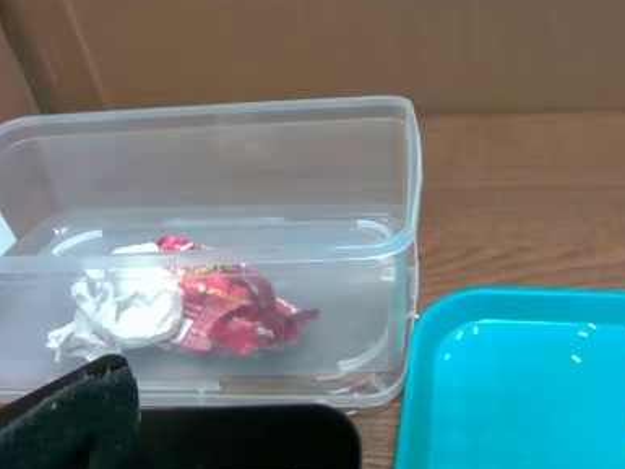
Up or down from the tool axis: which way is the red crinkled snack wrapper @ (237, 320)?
down
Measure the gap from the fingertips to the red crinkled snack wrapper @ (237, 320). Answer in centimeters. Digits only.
19.5
